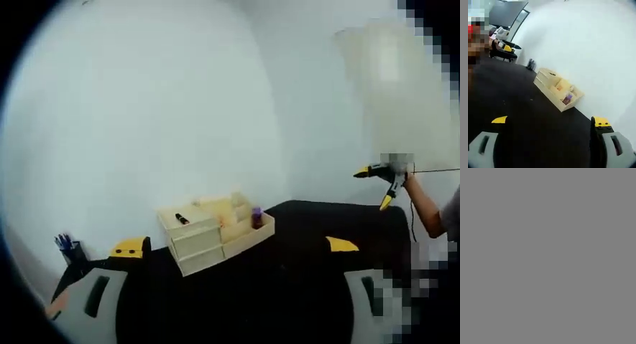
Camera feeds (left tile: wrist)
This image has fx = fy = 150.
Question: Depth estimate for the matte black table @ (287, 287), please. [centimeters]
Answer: roughly 23.8cm

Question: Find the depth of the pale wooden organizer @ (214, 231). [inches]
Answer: roughly 14.6in

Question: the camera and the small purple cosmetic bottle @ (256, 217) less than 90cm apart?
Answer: yep

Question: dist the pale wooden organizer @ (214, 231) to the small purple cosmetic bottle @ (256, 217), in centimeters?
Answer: roughly 19.1cm

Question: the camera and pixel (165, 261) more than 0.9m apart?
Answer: nope

